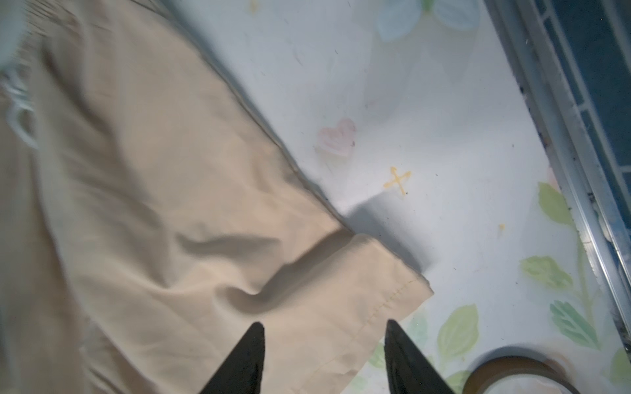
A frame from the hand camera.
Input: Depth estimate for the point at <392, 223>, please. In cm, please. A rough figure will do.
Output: 20 cm
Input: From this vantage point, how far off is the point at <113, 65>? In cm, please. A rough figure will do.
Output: 20 cm
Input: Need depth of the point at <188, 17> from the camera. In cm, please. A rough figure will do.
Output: 22 cm
